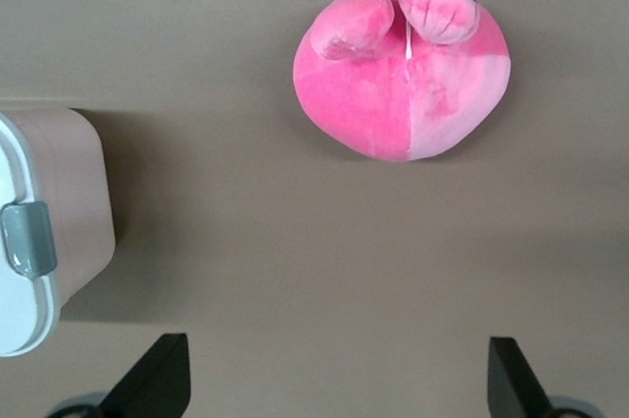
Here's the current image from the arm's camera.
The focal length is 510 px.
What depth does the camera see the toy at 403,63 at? 37.7 centimeters.
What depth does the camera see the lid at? 42.6 centimeters.
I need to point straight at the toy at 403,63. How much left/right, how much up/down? 3.1 centimeters right, 10.9 centimeters up.
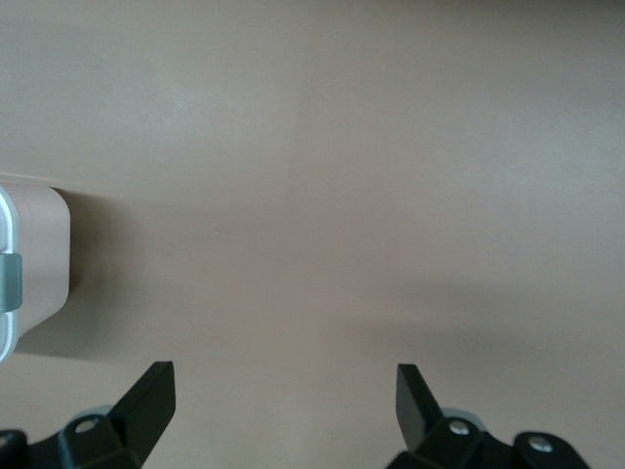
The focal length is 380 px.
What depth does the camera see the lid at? 40.6 centimeters.
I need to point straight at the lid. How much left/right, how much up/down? 31.7 centimeters left, 0.9 centimeters up.
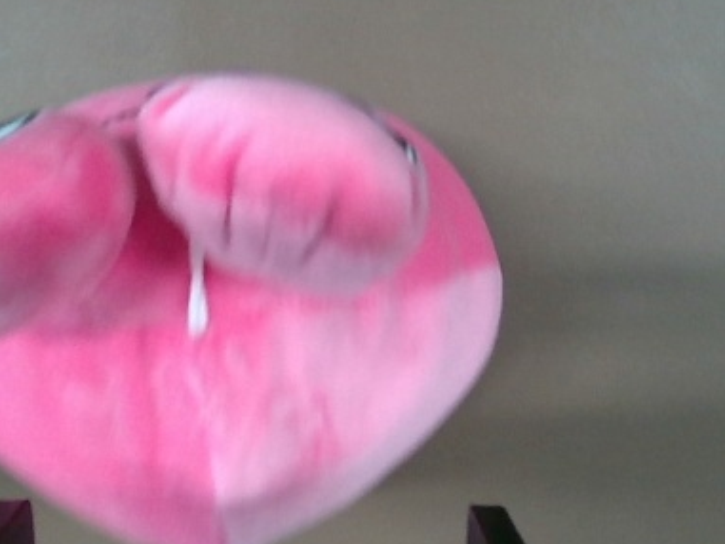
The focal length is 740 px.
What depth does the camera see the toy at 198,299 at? 17.7 centimeters.
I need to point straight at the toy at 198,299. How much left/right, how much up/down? 1.5 centimeters left, 4.7 centimeters up.
